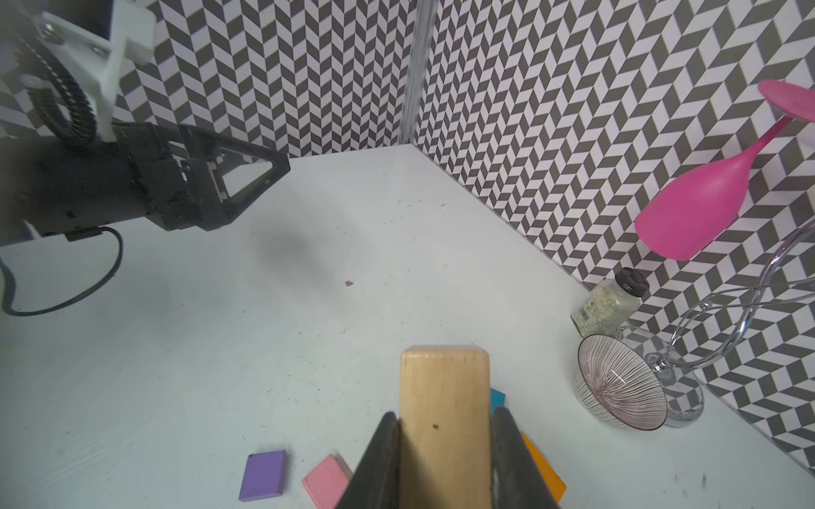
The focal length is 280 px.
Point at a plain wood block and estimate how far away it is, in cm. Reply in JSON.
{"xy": [445, 472], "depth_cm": 7.7}
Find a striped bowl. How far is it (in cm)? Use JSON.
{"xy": [618, 387], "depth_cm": 37.7}
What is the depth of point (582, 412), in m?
0.37
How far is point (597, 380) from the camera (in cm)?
38.7
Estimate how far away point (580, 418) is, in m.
0.36
